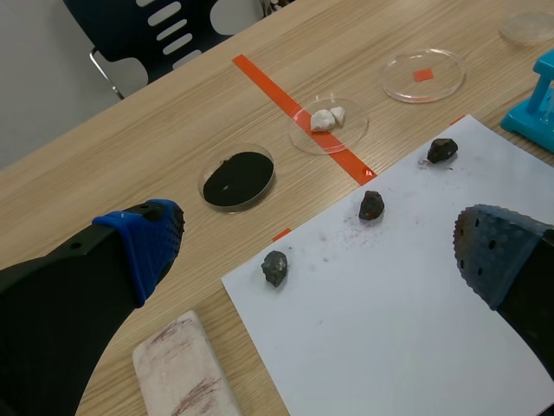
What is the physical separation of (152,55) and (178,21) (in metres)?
0.13

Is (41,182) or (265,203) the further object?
(41,182)

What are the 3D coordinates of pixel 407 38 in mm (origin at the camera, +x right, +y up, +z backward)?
(168, 232, -446)

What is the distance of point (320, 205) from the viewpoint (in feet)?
1.11

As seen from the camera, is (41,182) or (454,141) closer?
(454,141)

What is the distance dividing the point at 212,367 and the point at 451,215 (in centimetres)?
23.6

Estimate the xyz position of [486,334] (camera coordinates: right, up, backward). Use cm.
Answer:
(14.7, -8.6, -24.0)

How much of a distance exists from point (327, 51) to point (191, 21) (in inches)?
31.42

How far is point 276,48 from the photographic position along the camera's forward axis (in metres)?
0.51

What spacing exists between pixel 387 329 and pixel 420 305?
0.03m

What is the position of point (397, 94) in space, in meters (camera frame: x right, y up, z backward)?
(0.136, 0.138, -0.392)

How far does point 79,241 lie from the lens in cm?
7.9

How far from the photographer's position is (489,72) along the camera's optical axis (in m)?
0.38

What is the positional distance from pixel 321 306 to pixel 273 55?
0.39m

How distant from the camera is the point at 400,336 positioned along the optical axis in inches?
10.00

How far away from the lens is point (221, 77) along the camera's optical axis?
0.51m

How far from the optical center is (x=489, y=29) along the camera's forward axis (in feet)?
1.36

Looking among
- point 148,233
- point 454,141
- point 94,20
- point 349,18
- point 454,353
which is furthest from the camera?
point 94,20

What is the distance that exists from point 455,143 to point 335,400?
9.88 inches

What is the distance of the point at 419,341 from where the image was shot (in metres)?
0.25

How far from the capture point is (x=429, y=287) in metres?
0.27

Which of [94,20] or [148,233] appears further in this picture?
[94,20]

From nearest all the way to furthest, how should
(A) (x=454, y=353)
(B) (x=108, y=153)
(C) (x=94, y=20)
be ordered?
(A) (x=454, y=353) < (B) (x=108, y=153) < (C) (x=94, y=20)
